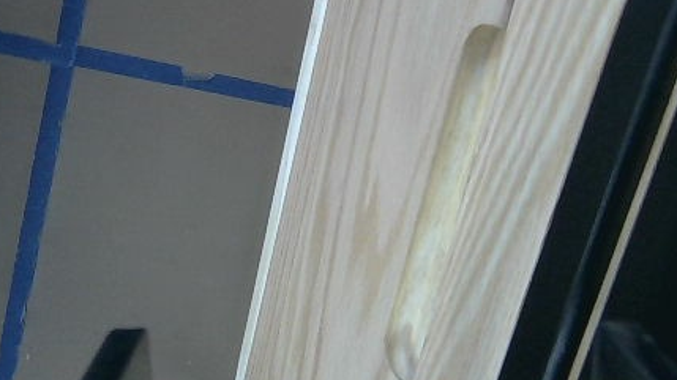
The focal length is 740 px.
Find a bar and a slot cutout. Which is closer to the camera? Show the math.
Bar: pixel (600, 201), depth ≈ 12.6 cm
Slot cutout: pixel (441, 219), depth ≈ 24.4 cm
Comparison: 12.6 < 24.4
Answer: bar
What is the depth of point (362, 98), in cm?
30.5
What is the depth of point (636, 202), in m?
0.14
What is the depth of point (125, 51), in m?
0.34
